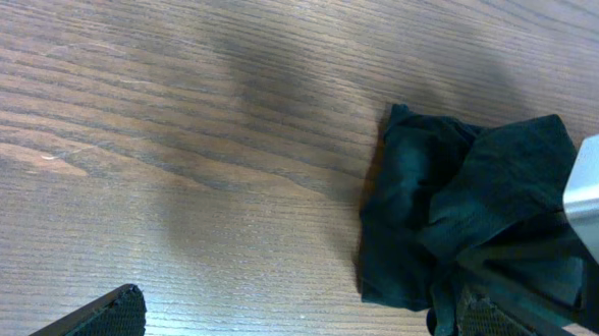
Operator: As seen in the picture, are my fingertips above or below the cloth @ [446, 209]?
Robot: In the picture, the fingertips are below the cloth @ [446, 209].
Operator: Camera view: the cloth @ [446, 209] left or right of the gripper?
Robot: Right, as far as I can tell.
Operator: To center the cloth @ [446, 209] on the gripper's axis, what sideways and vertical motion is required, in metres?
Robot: Shift 0.095 m to the right and 0.033 m down.
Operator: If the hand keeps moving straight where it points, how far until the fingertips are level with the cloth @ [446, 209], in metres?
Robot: The cloth @ [446, 209] is 0.109 m ahead.
